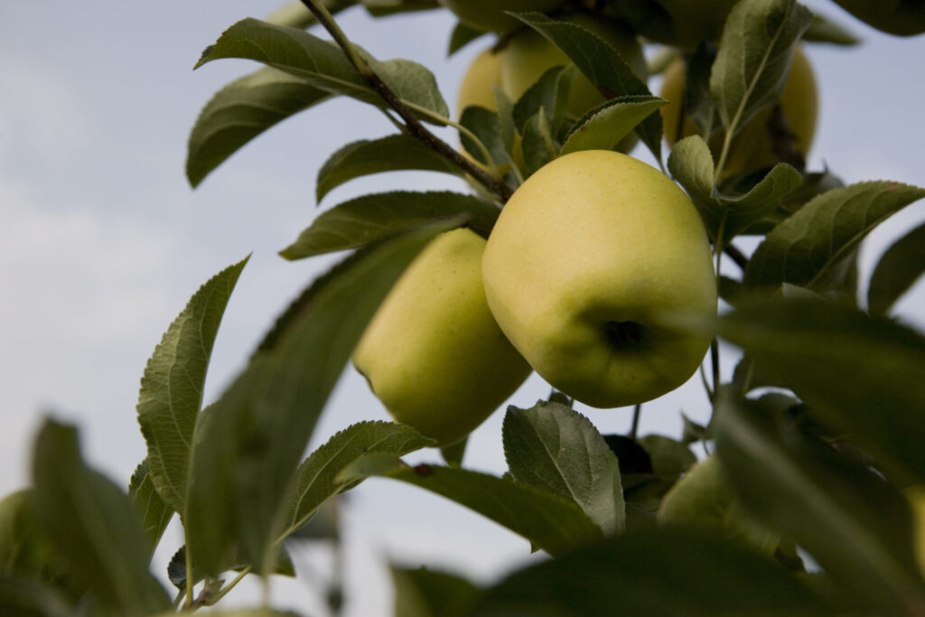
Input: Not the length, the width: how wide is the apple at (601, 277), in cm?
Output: about 7.3 centimetres
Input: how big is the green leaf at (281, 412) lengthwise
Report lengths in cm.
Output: about 8.7 centimetres
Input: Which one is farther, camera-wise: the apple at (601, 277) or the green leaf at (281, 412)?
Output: the apple
